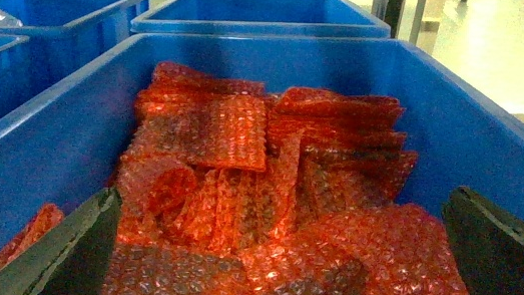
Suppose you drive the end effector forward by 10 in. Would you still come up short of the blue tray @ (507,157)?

no

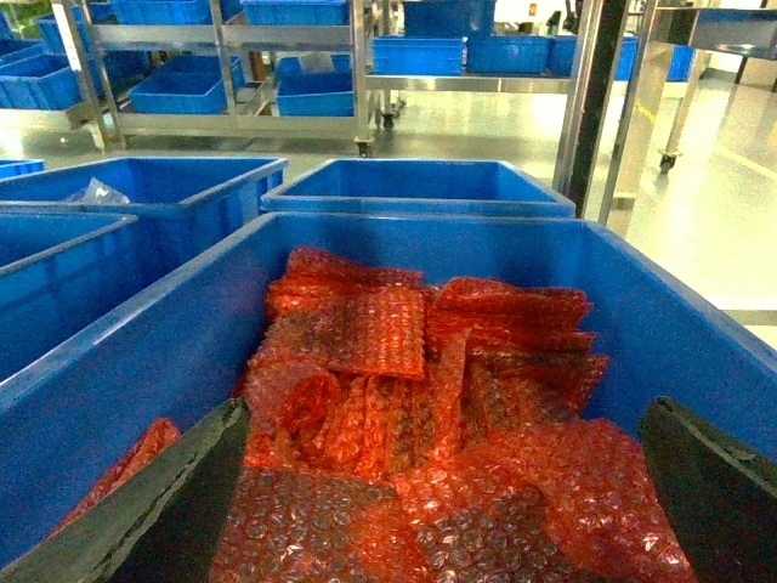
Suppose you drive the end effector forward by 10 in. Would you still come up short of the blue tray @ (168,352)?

no

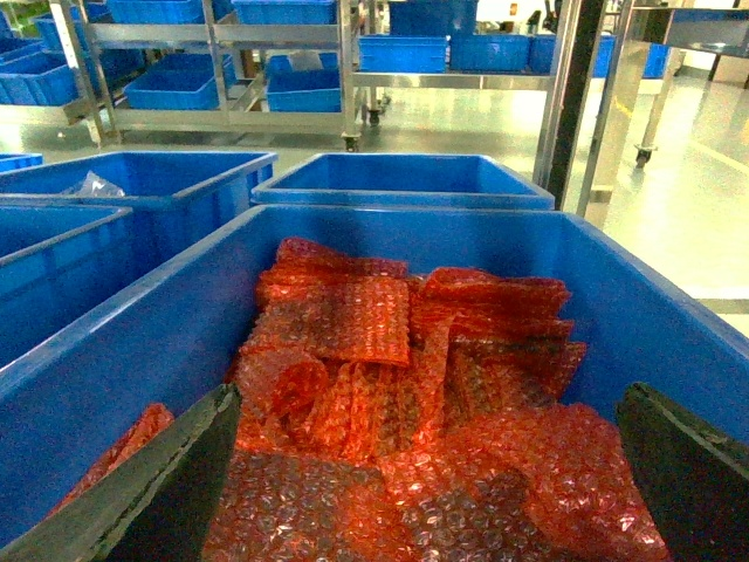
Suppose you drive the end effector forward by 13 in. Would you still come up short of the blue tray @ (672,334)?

no

